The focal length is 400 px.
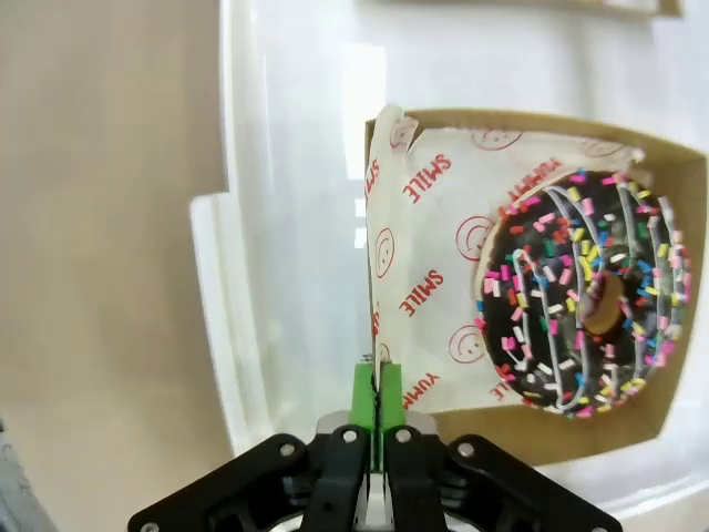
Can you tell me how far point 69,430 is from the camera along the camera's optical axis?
21.6 cm

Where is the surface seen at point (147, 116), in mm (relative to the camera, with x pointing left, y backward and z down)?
(101, -166, -77)

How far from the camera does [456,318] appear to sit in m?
0.162

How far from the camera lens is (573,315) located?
0.455 feet

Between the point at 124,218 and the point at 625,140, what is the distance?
0.234m

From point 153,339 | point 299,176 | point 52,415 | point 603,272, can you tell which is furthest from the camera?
point 52,415

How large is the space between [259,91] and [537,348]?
6.07 inches

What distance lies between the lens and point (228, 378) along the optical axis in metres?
0.158

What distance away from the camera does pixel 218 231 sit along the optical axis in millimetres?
148

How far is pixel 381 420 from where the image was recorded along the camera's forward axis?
0.372 feet

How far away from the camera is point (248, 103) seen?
153mm

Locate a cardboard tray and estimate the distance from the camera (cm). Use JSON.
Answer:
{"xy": [532, 436], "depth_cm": 15.4}

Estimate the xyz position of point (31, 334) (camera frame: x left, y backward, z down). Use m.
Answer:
(0.214, -0.200, 0.039)

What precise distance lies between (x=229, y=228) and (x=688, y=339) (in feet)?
0.666

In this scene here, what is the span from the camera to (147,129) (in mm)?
167

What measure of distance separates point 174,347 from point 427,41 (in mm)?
189

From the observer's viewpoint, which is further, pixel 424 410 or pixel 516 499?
pixel 424 410

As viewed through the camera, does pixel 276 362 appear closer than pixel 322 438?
No
